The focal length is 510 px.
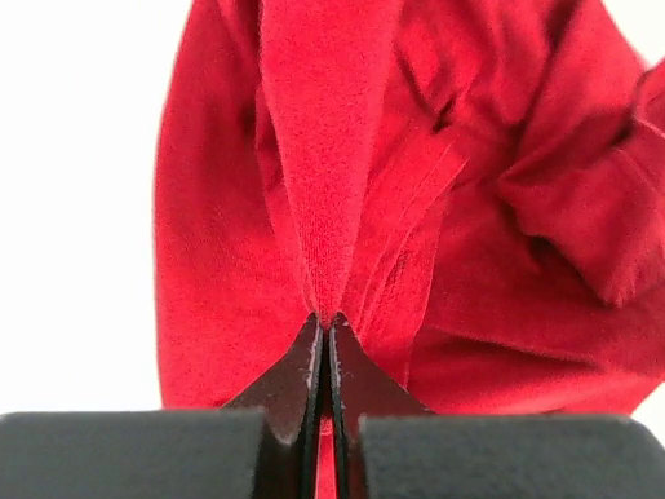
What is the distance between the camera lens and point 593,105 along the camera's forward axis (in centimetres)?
27.3

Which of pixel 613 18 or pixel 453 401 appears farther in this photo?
pixel 613 18

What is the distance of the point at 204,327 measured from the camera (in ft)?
0.79

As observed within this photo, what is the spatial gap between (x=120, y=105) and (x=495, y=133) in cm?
19.4

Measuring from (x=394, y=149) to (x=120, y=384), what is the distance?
0.18 metres

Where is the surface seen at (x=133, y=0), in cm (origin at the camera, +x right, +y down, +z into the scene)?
(-8.9, -11.1, 22.5)

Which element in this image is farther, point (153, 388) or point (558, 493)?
point (153, 388)

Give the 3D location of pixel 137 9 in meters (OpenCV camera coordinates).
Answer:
(-0.087, -0.107, 0.226)

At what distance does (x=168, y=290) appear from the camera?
0.767 feet

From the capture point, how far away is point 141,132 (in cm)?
23.3

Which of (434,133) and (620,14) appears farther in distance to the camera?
(620,14)

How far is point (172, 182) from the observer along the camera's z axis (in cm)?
23.0

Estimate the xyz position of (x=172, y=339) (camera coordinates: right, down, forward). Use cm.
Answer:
(-7.6, 4.3, 23.8)

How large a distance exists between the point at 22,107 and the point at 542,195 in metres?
0.25

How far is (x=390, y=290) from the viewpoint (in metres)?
0.27

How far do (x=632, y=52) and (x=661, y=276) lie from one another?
134 mm

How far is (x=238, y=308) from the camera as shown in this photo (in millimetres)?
248

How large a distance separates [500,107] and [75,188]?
0.22 meters

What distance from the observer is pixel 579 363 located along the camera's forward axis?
254 mm

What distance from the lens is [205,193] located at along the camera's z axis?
0.24 meters

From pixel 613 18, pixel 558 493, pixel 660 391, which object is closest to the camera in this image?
pixel 558 493

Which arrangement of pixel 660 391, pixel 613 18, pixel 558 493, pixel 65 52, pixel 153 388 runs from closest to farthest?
pixel 558 493, pixel 65 52, pixel 153 388, pixel 613 18, pixel 660 391
